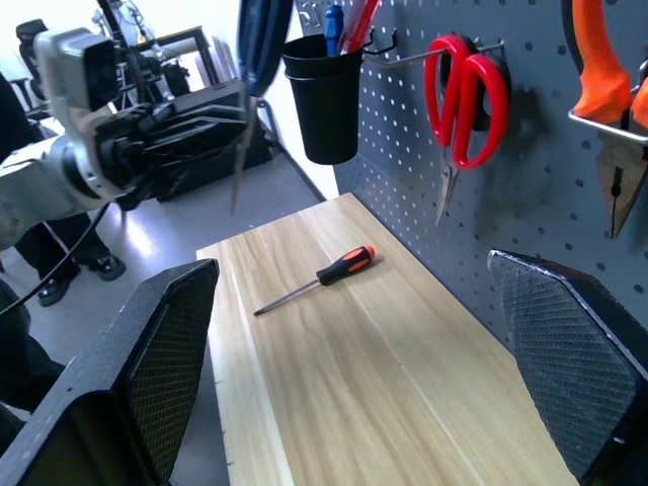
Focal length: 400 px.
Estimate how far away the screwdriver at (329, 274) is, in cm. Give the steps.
Actual span ≈ 17.2 cm
Endpoints: (261, 314), (374, 249)
Apparent span = √((374 - 261)² + (314 - 249)²) = 130 px
Depth = focal length × actual span / apparent span = 400 × 17.2 / 130 = 52.9 cm
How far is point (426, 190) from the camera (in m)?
0.438
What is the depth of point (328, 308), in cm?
49.1
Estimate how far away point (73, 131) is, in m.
0.286
